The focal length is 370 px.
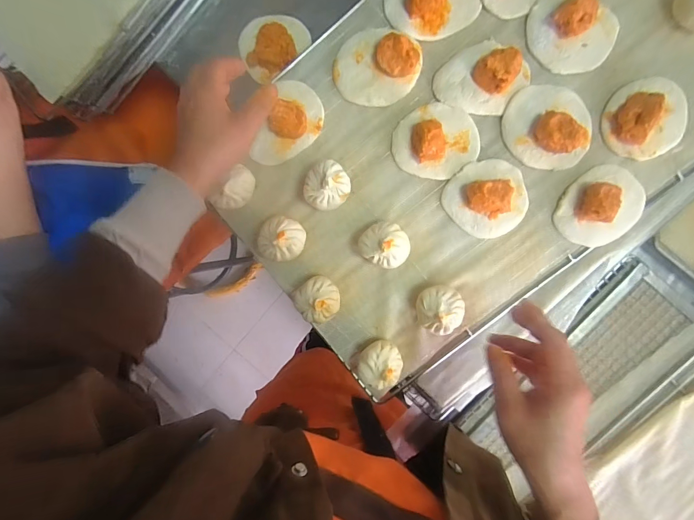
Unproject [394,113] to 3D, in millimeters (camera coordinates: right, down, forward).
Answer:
(55, -170, 432)

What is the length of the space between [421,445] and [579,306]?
27.7cm

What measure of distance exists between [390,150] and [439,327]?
214 mm

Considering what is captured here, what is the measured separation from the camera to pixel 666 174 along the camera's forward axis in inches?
16.58

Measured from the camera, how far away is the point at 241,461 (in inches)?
8.27

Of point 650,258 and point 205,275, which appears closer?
point 650,258

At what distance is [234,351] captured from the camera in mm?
1329

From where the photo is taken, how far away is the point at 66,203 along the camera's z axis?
481 millimetres

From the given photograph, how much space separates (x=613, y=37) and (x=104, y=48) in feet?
1.87

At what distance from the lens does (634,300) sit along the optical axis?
46.0cm

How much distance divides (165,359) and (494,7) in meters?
1.33

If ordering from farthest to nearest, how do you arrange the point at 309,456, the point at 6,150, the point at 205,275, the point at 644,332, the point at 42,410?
the point at 205,275, the point at 644,332, the point at 6,150, the point at 309,456, the point at 42,410

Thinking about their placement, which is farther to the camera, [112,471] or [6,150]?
[6,150]

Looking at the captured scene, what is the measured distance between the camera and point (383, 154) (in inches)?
17.23

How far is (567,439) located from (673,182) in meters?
0.34

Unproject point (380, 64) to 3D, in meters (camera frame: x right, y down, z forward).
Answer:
(0.037, -0.217, 0.415)

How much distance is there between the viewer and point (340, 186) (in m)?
0.41

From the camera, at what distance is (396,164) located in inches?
17.34

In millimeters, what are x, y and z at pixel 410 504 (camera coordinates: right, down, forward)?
(50, 193, 289)

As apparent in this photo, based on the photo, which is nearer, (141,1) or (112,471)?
(112,471)

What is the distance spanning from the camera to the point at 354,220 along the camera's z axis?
45.2 centimetres

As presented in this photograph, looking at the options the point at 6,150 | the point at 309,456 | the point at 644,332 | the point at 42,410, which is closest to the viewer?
the point at 42,410

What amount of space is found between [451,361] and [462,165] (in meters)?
0.24
